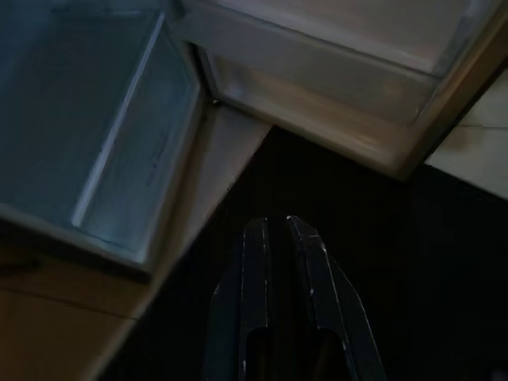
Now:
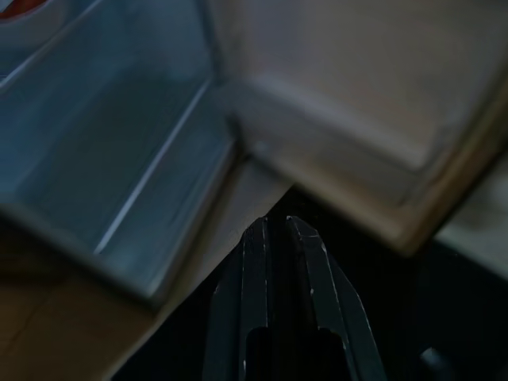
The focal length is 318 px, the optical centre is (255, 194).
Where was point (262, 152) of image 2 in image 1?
[234, 95]
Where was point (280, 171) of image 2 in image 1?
[256, 114]
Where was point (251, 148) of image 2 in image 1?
[221, 92]
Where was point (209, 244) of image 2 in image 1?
[193, 202]
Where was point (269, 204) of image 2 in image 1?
[249, 151]
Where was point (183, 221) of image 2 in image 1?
[161, 181]
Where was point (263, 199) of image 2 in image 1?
[242, 146]
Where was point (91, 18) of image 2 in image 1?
out of view
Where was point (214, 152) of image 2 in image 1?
[182, 101]
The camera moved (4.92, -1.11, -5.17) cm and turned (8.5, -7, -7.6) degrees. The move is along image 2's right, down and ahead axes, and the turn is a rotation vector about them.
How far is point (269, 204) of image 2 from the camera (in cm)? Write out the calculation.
Match in image 1: (249, 151)
Lens distortion: small
Corrected for the turn = (249, 151) rotated by (-8.5, 7, 7.6) degrees = (290, 200)
Shift in x = 290 - 269 = 21 px
Pixels from centre = 290 - 255 = 35 px
Depth = (focal length * move right - pixels from centre * move ahead) / shift = (318 * 4.92 - 35 * (-5.17)) / 21 = (1564.56 - (-180.95)) / 21 = 1745.51 / 21 = 83.1 cm
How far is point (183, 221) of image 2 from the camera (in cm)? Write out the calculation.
Match in image 1: (161, 181)
Lens distortion: small
Corrected for the turn = (161, 181) rotated by (-8.5, 7, 7.6) degrees = (201, 218)
Shift in x = 201 - 183 = 18 px
Pixels from centre = 201 - 255 = -54 px
Depth = (focal length * move right - pixels from centre * move ahead) / shift = (318 * 4.92 - (-54) * (-5.17)) / 18 = (1564.56 - 279.18) / 18 = 1285.38 / 18 = 71.4 cm
